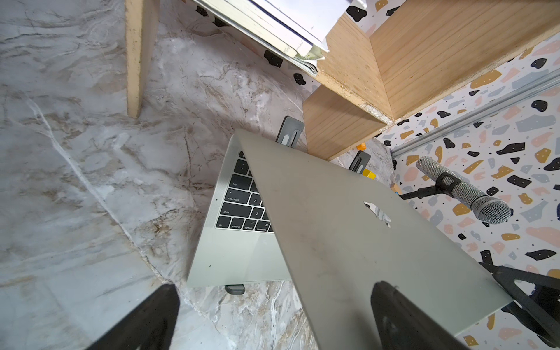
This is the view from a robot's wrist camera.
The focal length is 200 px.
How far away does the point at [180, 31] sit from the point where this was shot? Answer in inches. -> About 15.9 in from the camera.
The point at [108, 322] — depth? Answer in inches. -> 8.9 in.
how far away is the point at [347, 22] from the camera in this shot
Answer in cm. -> I'd say 35.8 cm.
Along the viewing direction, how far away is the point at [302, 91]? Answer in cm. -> That's 59.0 cm.
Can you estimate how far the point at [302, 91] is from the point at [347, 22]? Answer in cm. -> Roughly 23.7 cm in a straight line.
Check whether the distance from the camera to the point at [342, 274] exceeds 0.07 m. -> yes
